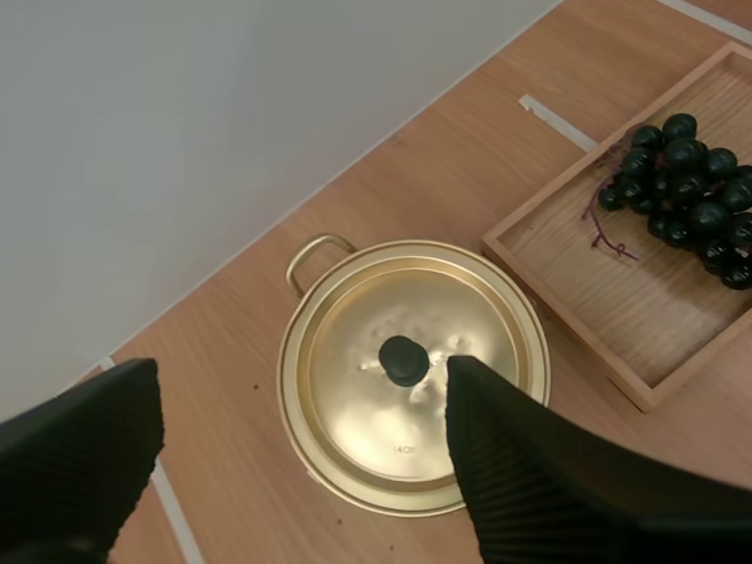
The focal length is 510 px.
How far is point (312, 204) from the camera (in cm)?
47.4
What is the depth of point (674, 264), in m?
0.36
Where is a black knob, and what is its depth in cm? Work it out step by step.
Pixel: (405, 361)
Edge pixels: (388, 375), (418, 344)
Span in pixels = √((418 - 388)² + (375 - 344)²) = 43 px
Real span ≈ 2.5 cm
Distance = focal length · real span / span in pixels = 510 · 2.5 / 43 = 29.7 cm
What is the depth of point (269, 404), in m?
0.41
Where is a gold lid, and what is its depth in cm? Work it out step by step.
Pixel: (365, 433)
Edge pixels: (403, 515), (424, 242)
Span in pixels = √((424 - 403)² + (515 - 242)²) = 274 px
Real span ≈ 16.8 cm
Distance = focal length · real span / span in pixels = 510 · 16.8 / 274 = 31.3 cm
